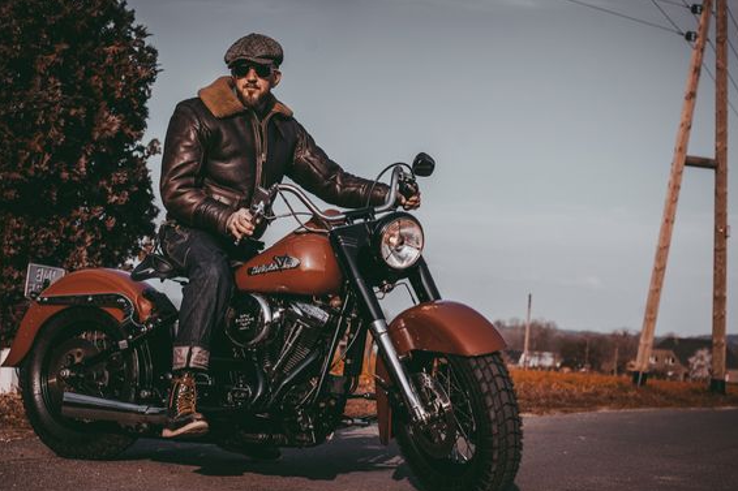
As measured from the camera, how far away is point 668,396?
64.8ft

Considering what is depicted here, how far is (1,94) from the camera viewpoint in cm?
950

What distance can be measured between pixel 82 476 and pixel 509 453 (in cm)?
219

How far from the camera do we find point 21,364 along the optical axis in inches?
223

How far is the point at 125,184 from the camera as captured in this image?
10.3 meters

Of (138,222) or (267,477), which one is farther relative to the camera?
(138,222)

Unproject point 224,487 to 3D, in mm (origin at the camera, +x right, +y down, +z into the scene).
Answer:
(-723, 1216, 4639)

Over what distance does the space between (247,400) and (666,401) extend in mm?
15603

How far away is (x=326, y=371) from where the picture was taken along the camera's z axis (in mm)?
4666

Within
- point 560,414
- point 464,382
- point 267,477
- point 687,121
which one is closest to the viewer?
point 464,382

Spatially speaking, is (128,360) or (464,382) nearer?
(464,382)

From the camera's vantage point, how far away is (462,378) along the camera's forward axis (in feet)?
14.1

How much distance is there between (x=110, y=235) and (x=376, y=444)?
4712mm

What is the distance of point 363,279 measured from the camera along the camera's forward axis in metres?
4.58

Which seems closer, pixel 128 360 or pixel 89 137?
pixel 128 360

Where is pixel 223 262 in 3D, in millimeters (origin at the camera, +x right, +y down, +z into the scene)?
(-758, 89, 4858)

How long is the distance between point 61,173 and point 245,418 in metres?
5.92

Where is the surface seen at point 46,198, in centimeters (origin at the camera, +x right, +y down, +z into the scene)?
(-336, -49, 972)

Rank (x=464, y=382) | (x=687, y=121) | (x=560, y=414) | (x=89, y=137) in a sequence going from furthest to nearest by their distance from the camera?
(x=687, y=121) → (x=560, y=414) → (x=89, y=137) → (x=464, y=382)

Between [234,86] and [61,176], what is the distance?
486cm

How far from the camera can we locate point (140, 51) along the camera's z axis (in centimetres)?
1060

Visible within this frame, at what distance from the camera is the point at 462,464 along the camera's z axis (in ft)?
14.5

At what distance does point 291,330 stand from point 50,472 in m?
1.46
